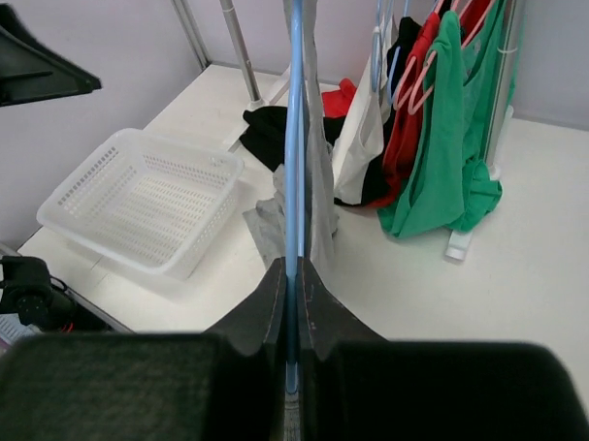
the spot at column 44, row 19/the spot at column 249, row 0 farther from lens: spot at column 249, row 0
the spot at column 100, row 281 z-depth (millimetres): 713
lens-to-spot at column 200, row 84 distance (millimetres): 1053
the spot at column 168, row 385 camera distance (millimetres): 31
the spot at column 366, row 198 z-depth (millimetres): 636
